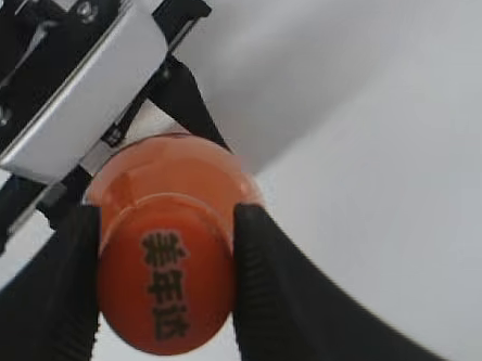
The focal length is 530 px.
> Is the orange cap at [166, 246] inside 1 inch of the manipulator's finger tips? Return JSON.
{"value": true}
